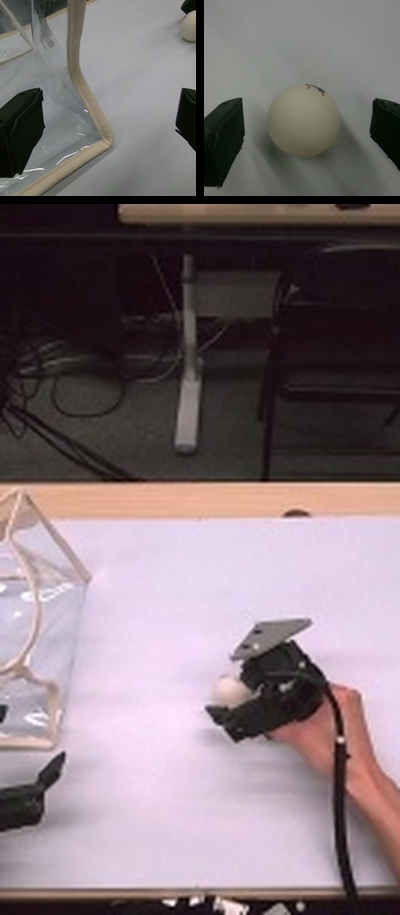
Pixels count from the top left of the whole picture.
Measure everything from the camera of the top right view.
Q1. Give your best guess for how wide the small white ball located at (304, 121) is. Reply in plain English.
A1. The small white ball located at (304, 121) is approximately 37 millimetres in width.

Q2. If I'm looking through this camera, how far away is the small white ball located at (304, 121)? Reply in plain English.
A2. The camera depth at the small white ball located at (304, 121) is 82 millimetres.

